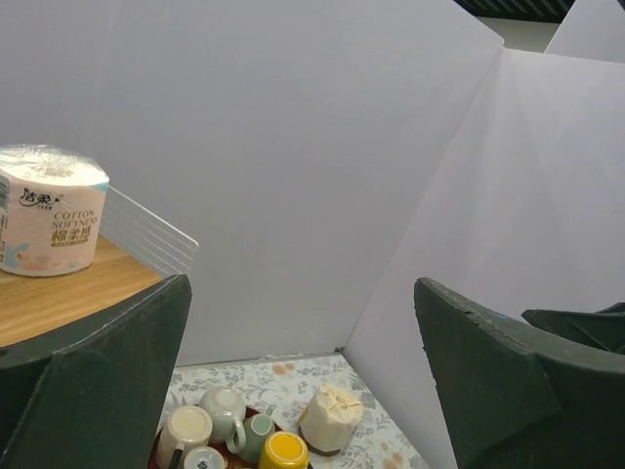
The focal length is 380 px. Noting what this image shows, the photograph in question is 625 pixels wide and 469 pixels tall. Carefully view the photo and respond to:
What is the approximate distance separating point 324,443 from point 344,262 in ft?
1.468

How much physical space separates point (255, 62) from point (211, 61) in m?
0.081

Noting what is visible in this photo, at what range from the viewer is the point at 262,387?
957 millimetres

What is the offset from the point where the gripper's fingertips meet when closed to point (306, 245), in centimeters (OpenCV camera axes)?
(0.4, 0.1, 80.8)

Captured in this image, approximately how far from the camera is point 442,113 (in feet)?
3.177

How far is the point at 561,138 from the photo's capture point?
811mm

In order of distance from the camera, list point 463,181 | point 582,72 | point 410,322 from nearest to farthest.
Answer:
point 582,72
point 463,181
point 410,322

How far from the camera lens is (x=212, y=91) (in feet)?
2.200

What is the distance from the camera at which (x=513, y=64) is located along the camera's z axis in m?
0.914

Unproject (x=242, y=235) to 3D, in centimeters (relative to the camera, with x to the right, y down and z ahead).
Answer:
(-13.7, -0.5, 84.8)

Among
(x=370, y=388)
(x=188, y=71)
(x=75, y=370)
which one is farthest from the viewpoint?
(x=370, y=388)

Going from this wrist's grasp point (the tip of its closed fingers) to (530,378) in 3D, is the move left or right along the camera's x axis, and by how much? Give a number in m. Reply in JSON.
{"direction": "right", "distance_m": 0.045}

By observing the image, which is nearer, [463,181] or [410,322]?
[463,181]

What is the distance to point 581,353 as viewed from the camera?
76 mm

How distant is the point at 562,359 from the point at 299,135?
2.527ft

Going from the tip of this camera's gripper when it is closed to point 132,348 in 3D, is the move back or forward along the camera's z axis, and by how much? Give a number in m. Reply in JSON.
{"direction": "back", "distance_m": 0.050}

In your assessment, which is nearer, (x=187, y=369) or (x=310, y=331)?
(x=187, y=369)

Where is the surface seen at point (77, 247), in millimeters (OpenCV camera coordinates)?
(-249, 11, 416)

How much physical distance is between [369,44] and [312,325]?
2.439 feet

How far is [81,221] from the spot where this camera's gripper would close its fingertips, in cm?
35.1

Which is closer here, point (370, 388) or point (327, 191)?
point (327, 191)

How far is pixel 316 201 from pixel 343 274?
266 millimetres

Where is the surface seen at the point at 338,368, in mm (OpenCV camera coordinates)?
(100, 389, 1138)

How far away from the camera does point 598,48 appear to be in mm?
806

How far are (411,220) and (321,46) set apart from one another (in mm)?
561

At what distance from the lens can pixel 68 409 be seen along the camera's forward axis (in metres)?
0.073

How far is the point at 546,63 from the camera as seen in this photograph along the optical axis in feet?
2.800
